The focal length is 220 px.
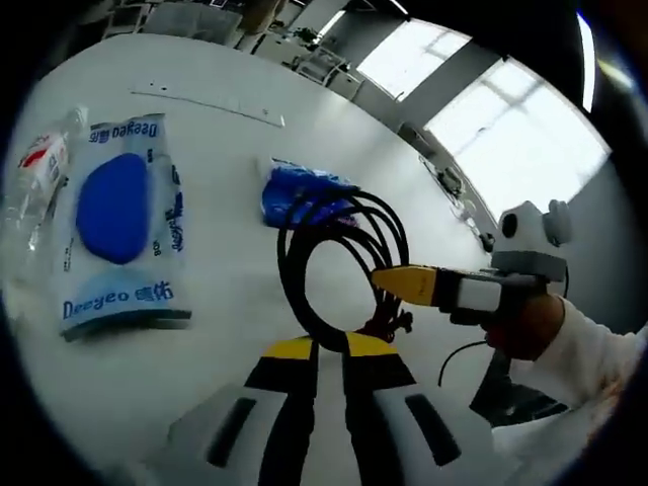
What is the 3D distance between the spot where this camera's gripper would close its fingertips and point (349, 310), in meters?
0.091

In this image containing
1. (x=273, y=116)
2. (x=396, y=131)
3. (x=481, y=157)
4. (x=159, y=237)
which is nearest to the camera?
(x=159, y=237)

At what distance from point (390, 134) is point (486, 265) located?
85.2cm

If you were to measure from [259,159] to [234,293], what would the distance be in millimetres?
176

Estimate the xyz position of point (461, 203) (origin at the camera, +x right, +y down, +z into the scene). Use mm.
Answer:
(964, -278, 1353)

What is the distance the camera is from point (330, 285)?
0.213 m

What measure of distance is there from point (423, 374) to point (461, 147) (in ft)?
8.095

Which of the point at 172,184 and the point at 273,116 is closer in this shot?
the point at 172,184

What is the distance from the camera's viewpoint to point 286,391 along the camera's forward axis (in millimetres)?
60

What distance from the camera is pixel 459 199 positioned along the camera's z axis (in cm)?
134.0

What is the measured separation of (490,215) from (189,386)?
2.309 meters

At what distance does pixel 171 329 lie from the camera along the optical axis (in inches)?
4.10

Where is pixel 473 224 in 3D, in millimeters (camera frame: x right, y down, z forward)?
(969, -112, 1219)

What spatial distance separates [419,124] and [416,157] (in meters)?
1.687

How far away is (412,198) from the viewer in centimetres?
55.3

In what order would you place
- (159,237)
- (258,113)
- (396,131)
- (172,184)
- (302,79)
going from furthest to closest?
(396,131), (302,79), (258,113), (172,184), (159,237)

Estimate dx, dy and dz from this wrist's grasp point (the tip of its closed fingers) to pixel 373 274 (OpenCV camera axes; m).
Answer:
(0.033, -0.026, 0.027)

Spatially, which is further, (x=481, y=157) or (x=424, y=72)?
(x=424, y=72)

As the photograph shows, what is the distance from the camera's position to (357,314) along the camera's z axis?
8.44 inches

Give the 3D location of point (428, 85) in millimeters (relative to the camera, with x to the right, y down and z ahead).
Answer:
(1328, -2097, 2101)

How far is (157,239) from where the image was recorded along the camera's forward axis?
120 mm

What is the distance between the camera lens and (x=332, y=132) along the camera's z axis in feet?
1.510

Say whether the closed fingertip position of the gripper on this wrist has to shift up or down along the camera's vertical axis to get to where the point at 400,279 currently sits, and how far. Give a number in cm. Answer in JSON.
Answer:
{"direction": "up", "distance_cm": 2.3}

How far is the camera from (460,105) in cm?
183.7

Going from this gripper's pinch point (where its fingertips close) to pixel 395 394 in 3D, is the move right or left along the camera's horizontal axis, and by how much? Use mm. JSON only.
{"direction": "right", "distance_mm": 24}

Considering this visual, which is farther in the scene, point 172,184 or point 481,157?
point 481,157

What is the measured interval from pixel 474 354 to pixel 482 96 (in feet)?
8.990
